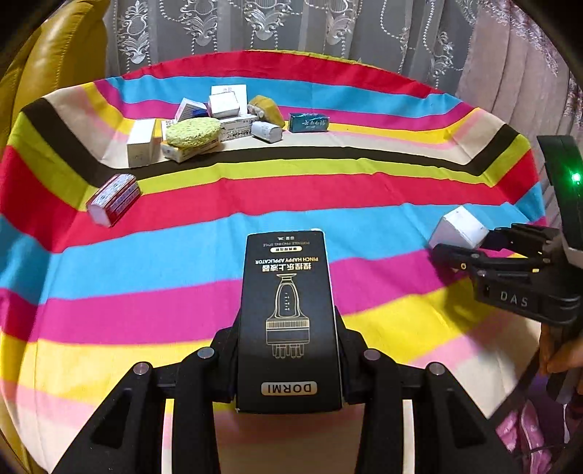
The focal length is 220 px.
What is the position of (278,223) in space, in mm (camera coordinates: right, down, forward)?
(-8, -25, 195)

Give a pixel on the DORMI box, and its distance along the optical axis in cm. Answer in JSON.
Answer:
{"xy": [290, 321], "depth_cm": 8.8}

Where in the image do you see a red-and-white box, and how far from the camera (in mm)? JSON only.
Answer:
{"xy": [115, 199], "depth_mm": 181}

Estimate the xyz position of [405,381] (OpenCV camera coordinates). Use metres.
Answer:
(0.043, 0.047, 0.063)

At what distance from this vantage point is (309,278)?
9.9cm

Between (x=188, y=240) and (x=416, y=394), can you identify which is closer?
(x=416, y=394)

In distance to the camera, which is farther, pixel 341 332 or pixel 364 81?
pixel 364 81

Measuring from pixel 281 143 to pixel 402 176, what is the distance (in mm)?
186

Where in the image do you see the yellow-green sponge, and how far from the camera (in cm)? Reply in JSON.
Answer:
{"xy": [193, 133], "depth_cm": 24.9}

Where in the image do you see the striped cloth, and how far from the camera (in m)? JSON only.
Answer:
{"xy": [146, 255], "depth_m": 0.163}

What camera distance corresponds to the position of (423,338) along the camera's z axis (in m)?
0.132

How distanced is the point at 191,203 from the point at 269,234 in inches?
5.26

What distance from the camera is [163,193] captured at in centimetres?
21.9

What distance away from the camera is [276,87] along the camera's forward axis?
14.28 inches

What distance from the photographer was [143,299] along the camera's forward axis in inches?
5.43

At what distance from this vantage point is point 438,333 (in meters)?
0.135

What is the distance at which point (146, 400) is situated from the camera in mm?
49

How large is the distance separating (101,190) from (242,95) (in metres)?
0.283

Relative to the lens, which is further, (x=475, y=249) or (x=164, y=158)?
(x=164, y=158)

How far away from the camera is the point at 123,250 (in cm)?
16.4

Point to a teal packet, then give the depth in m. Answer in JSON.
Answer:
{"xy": [309, 122], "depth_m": 0.344}

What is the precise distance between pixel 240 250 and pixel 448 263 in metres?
0.179
